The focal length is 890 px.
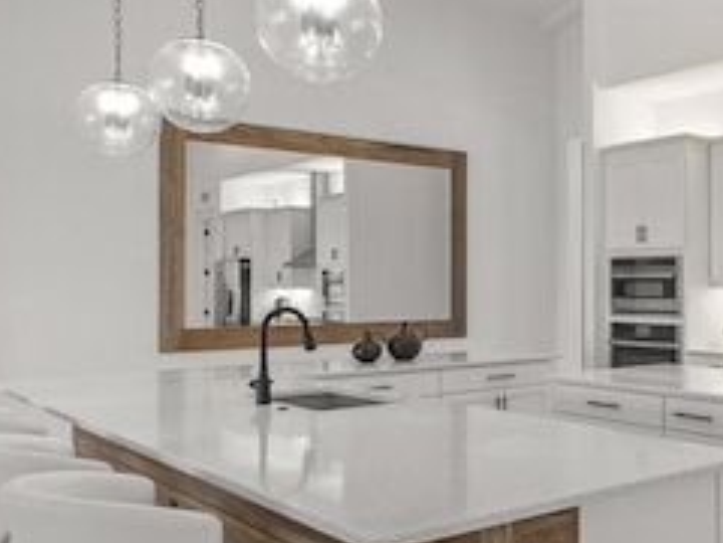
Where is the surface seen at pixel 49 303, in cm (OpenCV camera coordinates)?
(-182, 20, 615)

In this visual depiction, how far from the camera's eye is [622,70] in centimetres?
594

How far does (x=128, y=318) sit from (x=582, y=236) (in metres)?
3.13

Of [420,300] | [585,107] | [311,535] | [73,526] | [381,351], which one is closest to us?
[73,526]

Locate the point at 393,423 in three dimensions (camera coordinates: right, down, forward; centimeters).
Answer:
(11, 45, 269)

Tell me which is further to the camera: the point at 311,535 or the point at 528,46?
the point at 528,46

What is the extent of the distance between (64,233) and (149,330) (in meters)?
0.79

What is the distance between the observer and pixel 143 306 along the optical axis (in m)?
6.40

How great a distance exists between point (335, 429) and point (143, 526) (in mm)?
864

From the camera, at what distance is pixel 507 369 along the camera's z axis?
211 inches

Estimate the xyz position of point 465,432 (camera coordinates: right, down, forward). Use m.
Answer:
(0.30, 0.45, 2.47)

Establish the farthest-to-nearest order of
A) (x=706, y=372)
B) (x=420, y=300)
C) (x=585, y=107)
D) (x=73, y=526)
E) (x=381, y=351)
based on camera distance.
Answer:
(x=420, y=300)
(x=585, y=107)
(x=381, y=351)
(x=706, y=372)
(x=73, y=526)

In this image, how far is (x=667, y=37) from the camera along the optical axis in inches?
219

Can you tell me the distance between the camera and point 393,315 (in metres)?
7.37

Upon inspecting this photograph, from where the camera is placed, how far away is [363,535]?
1522mm

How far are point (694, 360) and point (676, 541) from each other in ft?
12.6

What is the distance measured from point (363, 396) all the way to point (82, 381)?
4.43ft

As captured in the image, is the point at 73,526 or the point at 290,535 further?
the point at 290,535

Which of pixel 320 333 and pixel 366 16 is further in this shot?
pixel 320 333

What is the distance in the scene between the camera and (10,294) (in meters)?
6.09

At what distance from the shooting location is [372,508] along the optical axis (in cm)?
168

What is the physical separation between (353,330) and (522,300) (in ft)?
5.45

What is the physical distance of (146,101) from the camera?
13.8 ft
